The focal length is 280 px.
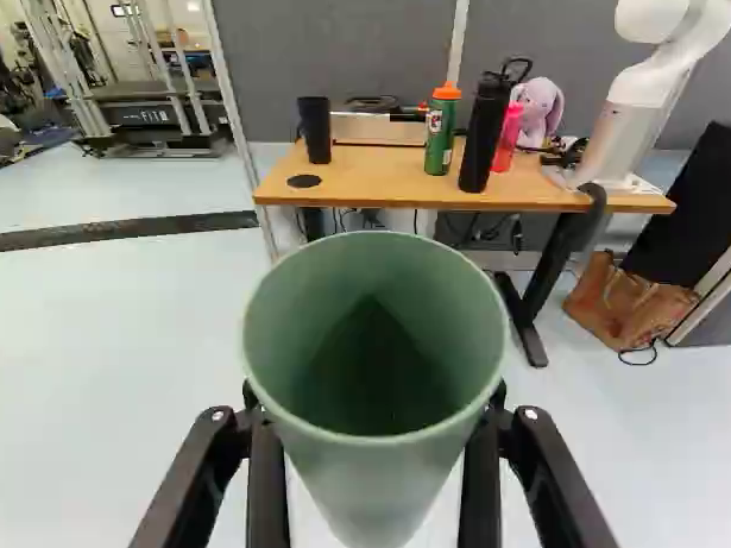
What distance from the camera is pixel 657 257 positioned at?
3.052 feet

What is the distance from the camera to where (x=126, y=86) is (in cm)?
301.2

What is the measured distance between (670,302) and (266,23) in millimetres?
1745

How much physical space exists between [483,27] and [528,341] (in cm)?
114.2

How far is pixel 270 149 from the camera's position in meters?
1.258

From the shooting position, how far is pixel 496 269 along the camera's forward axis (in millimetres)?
1502

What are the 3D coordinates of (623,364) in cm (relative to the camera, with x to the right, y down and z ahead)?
(101.8, 35.7, 104.9)

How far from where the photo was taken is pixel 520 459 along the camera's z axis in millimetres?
105

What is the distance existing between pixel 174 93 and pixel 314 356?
3.440 metres

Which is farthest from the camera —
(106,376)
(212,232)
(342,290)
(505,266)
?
(212,232)

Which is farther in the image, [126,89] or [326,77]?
[126,89]

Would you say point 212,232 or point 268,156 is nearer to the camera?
point 268,156

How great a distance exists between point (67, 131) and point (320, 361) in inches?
207.36

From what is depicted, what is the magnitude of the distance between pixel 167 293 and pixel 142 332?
25.2 centimetres

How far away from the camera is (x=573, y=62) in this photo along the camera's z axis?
0.992m

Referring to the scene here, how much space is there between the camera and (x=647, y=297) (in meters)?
0.993

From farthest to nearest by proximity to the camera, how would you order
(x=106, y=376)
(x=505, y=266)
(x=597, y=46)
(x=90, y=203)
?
(x=90, y=203), (x=505, y=266), (x=106, y=376), (x=597, y=46)

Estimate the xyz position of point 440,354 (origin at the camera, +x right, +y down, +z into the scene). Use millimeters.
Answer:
(35, 38, 130)

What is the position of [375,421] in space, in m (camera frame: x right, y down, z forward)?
(0.006, 0.098, 0.184)

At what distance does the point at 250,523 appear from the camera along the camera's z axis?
0.080m

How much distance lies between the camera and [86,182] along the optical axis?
2612 mm

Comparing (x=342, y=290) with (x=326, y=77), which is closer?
(x=342, y=290)

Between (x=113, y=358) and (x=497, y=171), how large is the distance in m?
1.607
